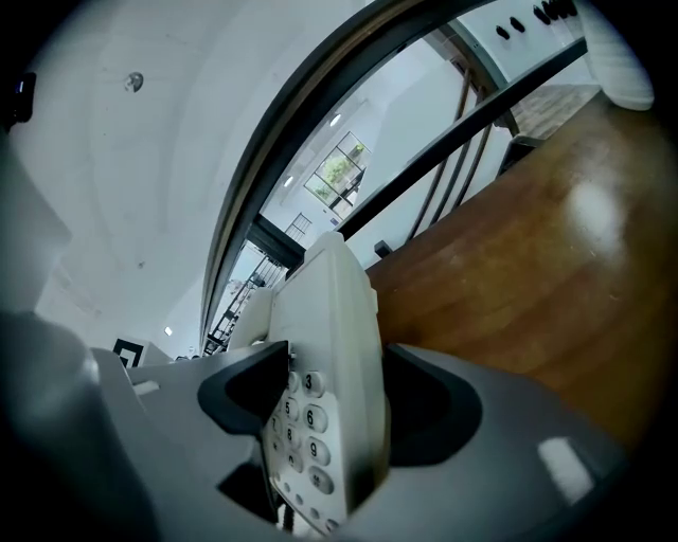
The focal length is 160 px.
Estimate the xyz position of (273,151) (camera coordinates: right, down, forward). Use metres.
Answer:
(-0.124, -0.227, 0.258)

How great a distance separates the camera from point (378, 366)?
8.5 centimetres

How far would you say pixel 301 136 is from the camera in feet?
0.790

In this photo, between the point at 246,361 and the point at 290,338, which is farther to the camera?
the point at 290,338

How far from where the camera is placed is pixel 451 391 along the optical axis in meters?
0.040

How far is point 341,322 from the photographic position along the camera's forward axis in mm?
77

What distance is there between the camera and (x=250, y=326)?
16.0 centimetres

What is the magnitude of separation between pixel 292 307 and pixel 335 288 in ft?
0.145

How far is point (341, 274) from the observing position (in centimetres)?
9.1

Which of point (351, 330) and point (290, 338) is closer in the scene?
point (351, 330)

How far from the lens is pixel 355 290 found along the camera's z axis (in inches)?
3.58

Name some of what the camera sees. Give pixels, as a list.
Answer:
- keypad [301, 422]

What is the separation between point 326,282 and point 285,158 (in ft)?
0.998

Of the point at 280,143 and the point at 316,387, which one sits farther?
the point at 280,143

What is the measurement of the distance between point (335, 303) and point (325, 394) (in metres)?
0.048

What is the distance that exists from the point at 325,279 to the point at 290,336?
0.051 meters

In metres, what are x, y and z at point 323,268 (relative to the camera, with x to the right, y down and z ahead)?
(-0.009, 0.000, 0.097)

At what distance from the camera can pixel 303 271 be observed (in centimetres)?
11.3
